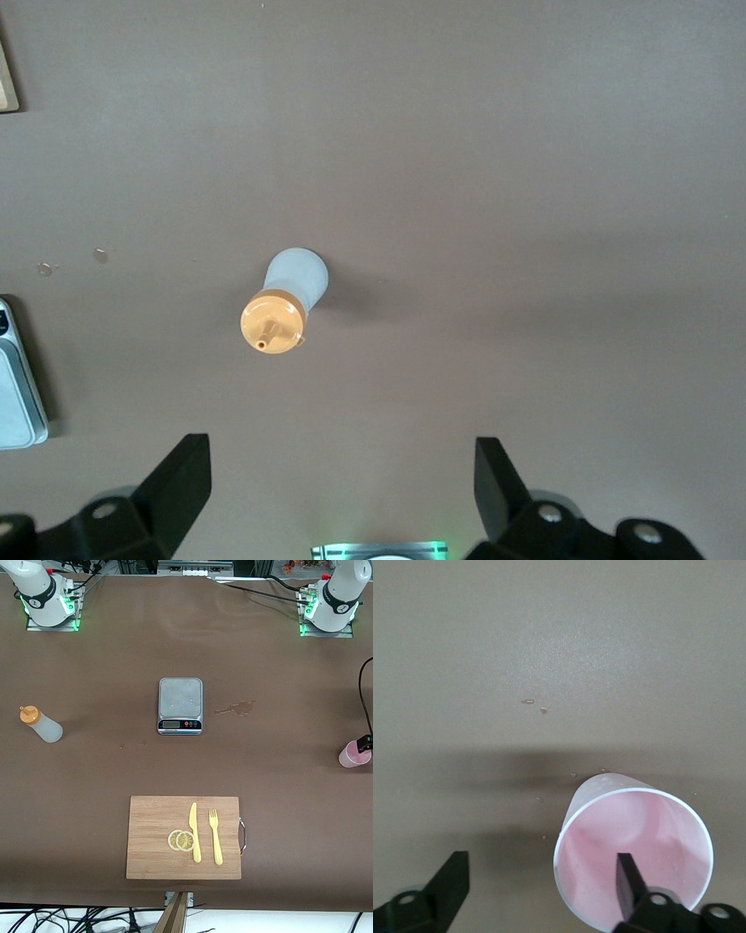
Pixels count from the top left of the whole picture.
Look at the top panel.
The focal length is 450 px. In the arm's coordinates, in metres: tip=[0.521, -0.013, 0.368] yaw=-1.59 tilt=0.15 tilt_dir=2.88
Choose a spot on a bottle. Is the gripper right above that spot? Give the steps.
Bottle: at (288, 305)
Where the gripper would land: (374, 251)
Offset right in the picture ≈ -0.067 m
Offset up in the picture ≈ -0.013 m
Picture right, in the arm's axes = (cos(yaw), sin(yaw)) = (cos(-1.59), sin(-1.59)) = (-0.019, -1.000)
Picture up, in the arm's axes = (-sin(yaw), cos(yaw)) = (1.000, -0.019)
Move = offset right · picture right + offset up · picture up = -0.067 · (-0.019, -1.000) + (-0.013) · (1.000, -0.019) = (-0.012, 0.067) m
New position = tip + move = (0.521, -0.013) + (-0.012, 0.067) = (0.509, 0.054) m
Distance to move = √((-0.012)² + 0.067²) = 0.068 m
Lined up (within 0.02 m)? 0.068 ≥ 0.02, so no
